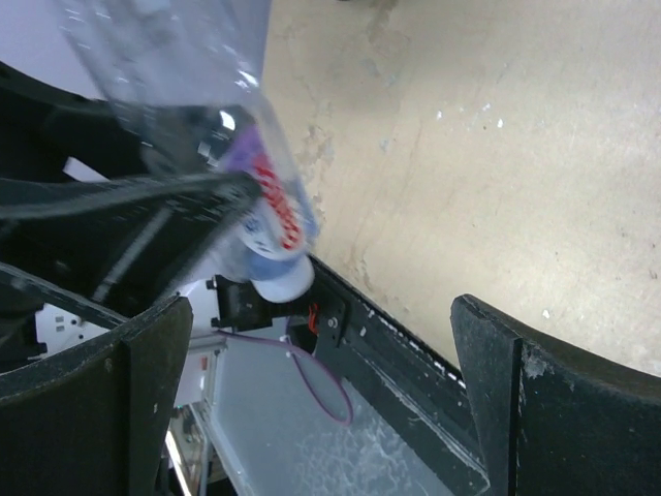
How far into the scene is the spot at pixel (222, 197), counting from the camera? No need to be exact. 173 millimeters
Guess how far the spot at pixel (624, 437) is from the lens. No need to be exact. 63 millimeters
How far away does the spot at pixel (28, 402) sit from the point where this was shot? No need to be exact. 67 millimeters
